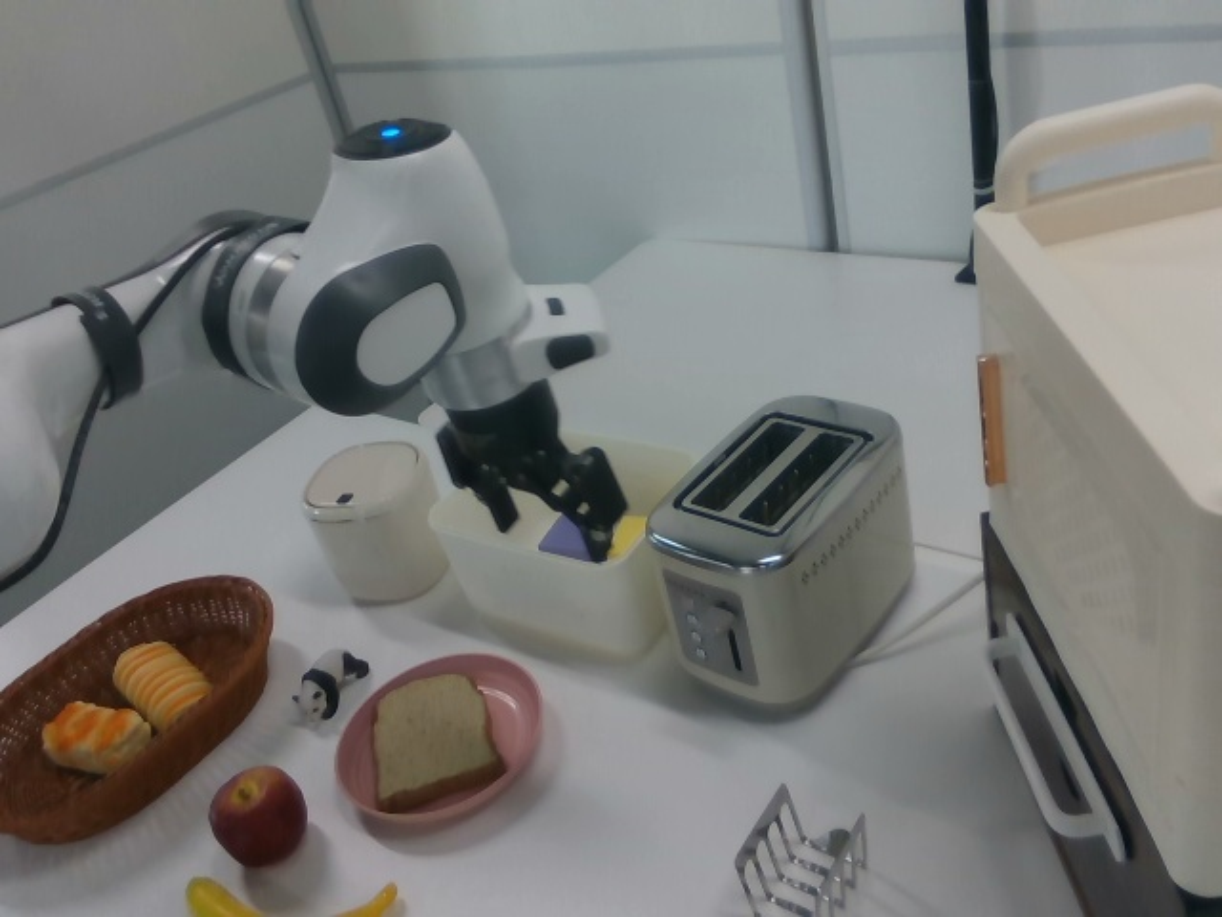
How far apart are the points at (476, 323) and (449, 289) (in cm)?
5.0
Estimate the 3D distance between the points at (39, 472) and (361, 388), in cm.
17.9
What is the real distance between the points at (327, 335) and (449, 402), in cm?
14.2
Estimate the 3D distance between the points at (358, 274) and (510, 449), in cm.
19.2
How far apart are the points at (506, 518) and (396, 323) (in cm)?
29.8
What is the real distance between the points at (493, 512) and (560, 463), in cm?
11.3
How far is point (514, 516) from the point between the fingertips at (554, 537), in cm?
4.4
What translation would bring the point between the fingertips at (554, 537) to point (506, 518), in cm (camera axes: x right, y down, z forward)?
-3.9, -1.4, 1.7
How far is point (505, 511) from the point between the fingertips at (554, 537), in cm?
4.6
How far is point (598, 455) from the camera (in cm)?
80.4
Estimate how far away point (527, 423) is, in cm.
78.3
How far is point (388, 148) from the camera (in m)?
0.656
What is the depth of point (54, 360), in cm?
61.9
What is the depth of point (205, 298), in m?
0.683
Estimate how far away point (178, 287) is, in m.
0.685
